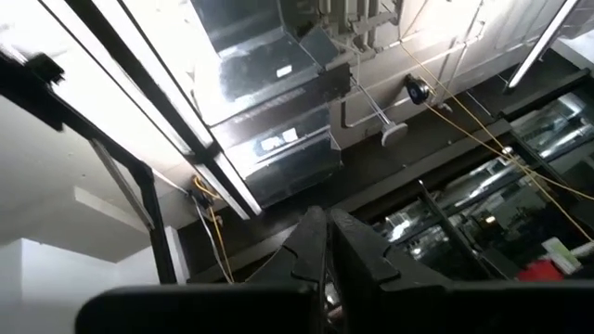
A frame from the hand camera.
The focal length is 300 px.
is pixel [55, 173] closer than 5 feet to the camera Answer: No
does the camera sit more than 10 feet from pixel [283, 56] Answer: No
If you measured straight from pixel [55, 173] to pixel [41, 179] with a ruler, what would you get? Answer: 0.4 feet
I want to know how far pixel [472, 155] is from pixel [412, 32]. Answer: 5.8 feet
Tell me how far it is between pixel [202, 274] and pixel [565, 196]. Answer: 14.2 feet
